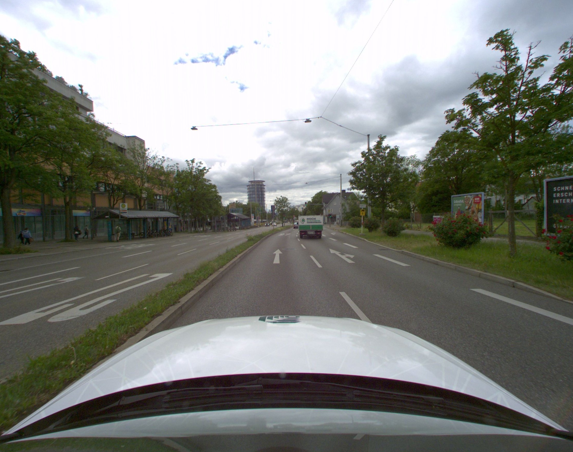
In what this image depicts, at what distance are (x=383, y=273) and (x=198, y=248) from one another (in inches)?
497

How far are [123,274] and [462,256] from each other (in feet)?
38.7

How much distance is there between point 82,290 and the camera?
6.23 meters

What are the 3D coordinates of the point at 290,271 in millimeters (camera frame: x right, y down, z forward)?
(111, 1393, 7758)

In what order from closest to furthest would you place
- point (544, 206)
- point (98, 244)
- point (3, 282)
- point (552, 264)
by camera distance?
1. point (552, 264)
2. point (3, 282)
3. point (544, 206)
4. point (98, 244)

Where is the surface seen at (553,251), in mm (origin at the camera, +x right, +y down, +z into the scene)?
(6447, 615, 6385)

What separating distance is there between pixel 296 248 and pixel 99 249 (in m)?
16.1

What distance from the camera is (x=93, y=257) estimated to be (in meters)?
14.3

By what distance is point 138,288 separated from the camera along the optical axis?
604cm

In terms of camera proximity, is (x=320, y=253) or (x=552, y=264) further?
(x=320, y=253)

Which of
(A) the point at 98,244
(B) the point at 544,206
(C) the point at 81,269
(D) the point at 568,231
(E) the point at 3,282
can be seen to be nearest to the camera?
(D) the point at 568,231

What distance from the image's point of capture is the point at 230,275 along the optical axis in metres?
7.18

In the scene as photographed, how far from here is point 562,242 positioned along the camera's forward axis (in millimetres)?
6130

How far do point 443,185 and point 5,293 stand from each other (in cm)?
5039

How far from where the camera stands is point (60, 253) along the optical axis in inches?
629

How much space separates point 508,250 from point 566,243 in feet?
9.76

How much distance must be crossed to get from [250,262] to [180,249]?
8.89 meters

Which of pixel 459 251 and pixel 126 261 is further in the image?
pixel 126 261

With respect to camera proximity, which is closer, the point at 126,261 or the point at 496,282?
the point at 496,282

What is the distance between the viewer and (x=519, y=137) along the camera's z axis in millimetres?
8226

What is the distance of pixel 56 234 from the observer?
95.4 ft

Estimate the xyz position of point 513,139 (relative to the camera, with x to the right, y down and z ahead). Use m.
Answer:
(7.22, -2.73, 8.27)

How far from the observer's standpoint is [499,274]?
6.47 metres
